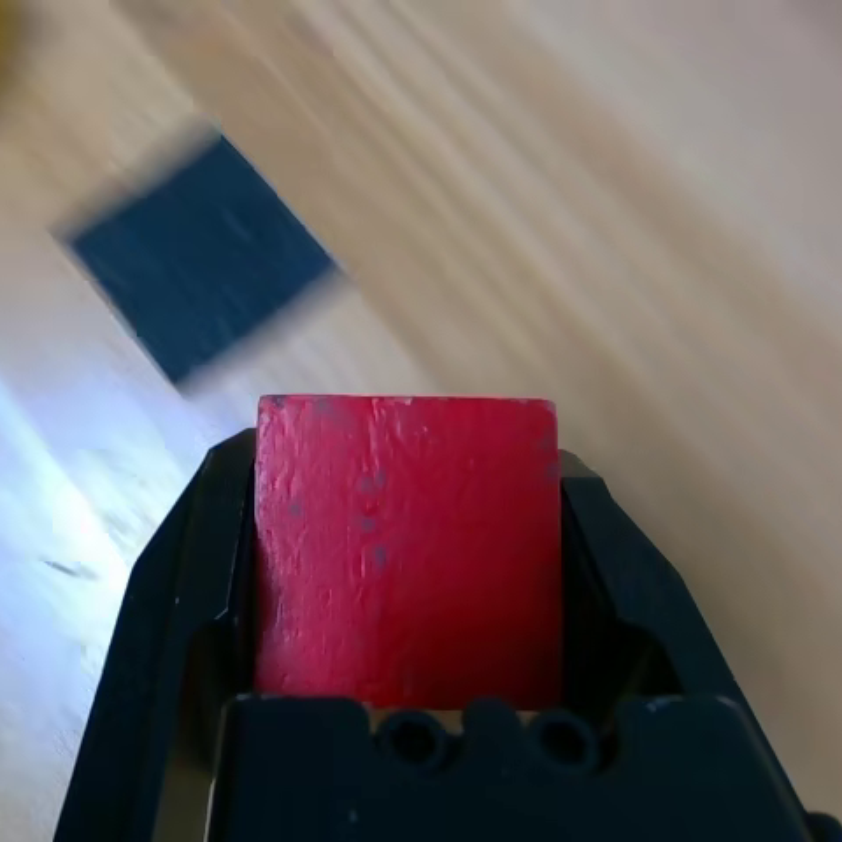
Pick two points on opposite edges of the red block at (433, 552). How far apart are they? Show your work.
Physical span ~ 4.4 cm
Opposite edges: (258, 552), (560, 552)
Span in the image = 560 - 258 = 302 px
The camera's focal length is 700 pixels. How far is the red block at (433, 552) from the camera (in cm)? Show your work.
Depth = focal length * physical span / span in the image = 700 * 4.4 / 302 = 10.2 cm
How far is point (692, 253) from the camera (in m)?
0.163
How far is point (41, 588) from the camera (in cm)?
15.1
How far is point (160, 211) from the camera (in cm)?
17.3
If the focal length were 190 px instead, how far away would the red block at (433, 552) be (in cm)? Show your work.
Depth = focal length * physical span / span in the image = 190 * 4.4 / 302 = 2.8 cm
